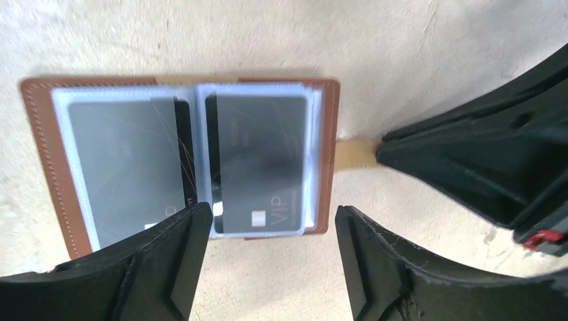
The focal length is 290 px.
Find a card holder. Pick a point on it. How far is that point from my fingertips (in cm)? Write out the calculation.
Where the fingertips would meet: at (273, 210), depth ≈ 14.8 cm
Card holder: at (124, 132), depth ≈ 14.6 cm
Ahead = object depth − fingertip depth = 14.6 − 14.8 = -0.2 cm
Right of the fingertips ≈ -7.6 cm
Down from the fingertips ≈ -4.0 cm
Distance = √(ahead² + right² + down²) = √((-0.2)² + (-7.6)² + (-4.0)²) = 8.6 cm
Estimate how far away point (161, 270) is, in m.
0.091
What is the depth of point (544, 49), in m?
0.219
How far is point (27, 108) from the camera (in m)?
0.140
